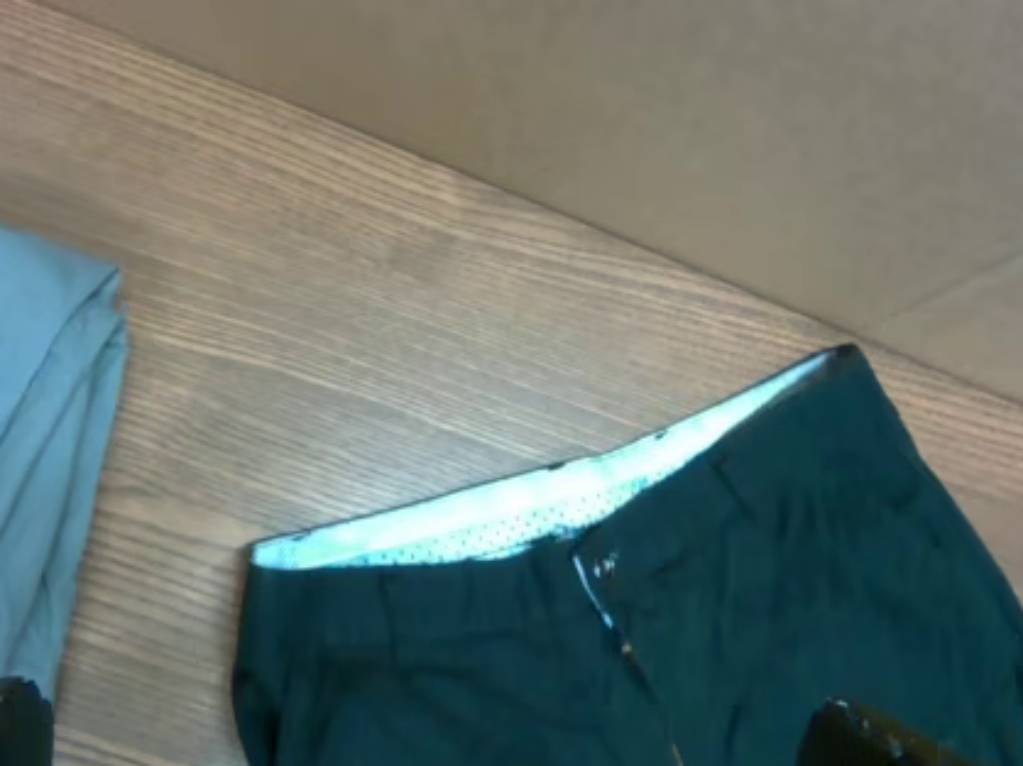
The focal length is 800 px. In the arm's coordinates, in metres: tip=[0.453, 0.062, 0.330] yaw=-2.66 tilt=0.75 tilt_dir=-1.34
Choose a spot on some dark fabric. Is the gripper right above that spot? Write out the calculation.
Dark fabric: at (458, 730)
Going straight down, the gripper lands at: (279, 672)
Gap right in the image ≈ 0.093 m
Gap up in the image ≈ -0.028 m
Image right, in the arm's axes = (cos(yaw), sin(yaw)) = (cos(-2.66), sin(-2.66)) = (-0.886, -0.463)
Image up, in the arm's axes = (-sin(yaw), cos(yaw)) = (0.463, -0.886)
Move = gap right × image right + gap up × image up = 0.093 × (-0.886, -0.463) + (-0.028) × (0.463, -0.886) = (-0.095, -0.018) m
New position = tip + move = (0.453, 0.062) + (-0.095, -0.018) = (0.358, 0.044) m
Length of the move = √((-0.095)² + (-0.018)²) = 0.097 m
Lined up (within 0.02 m)? 0.097 ≥ 0.02, so no
